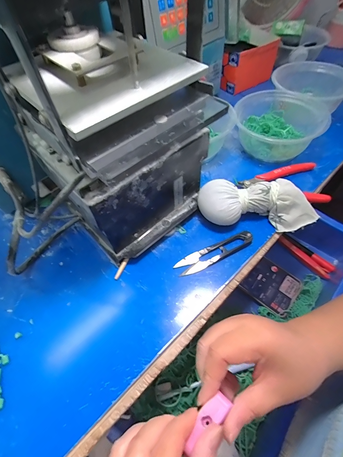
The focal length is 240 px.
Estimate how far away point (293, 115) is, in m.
0.356
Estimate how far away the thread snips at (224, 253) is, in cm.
29.6
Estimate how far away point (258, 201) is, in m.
0.288
